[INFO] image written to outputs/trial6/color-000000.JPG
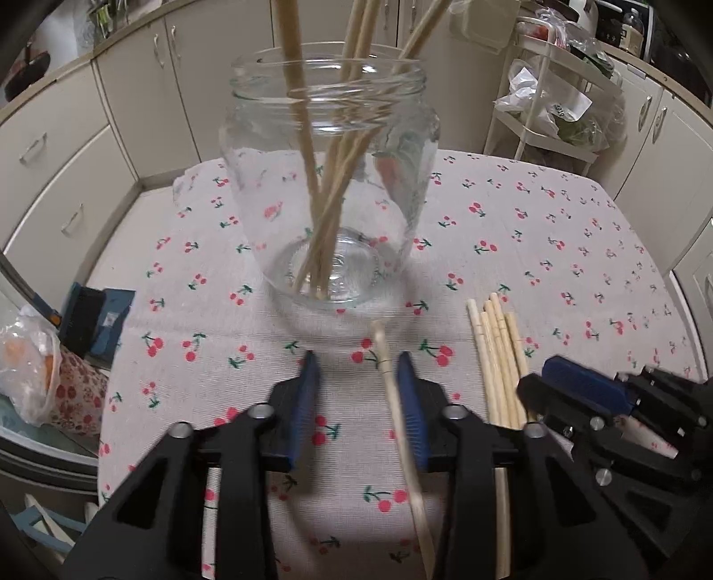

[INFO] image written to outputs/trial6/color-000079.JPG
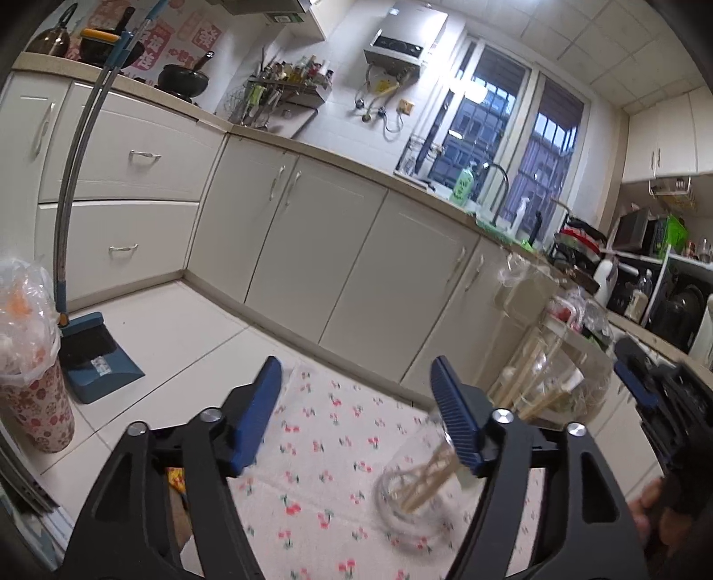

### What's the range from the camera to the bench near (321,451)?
23.8 cm

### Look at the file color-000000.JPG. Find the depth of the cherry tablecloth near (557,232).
19.8 cm

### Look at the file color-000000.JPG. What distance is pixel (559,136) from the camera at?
56.0 cm

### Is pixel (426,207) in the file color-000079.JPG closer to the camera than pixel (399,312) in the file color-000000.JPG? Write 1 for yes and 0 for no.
0

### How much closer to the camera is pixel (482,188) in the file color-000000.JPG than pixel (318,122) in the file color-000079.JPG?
123.7 cm

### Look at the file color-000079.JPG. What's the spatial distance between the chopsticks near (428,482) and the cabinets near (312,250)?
98.0 cm

